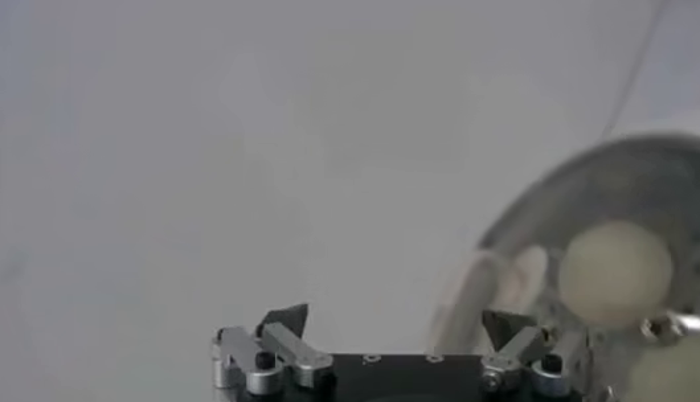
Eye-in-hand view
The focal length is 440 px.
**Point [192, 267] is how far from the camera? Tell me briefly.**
About 53.3 centimetres.

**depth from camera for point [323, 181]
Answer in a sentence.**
The depth is 57.3 centimetres.

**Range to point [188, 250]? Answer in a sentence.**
It's roughly 53.4 centimetres from the lens.

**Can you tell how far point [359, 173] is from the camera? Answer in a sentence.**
I'd estimate 58.4 centimetres.

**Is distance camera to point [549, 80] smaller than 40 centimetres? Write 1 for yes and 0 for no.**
0

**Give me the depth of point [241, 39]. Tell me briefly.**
Looks like 57.7 centimetres.

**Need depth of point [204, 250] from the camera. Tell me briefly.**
About 53.7 centimetres.

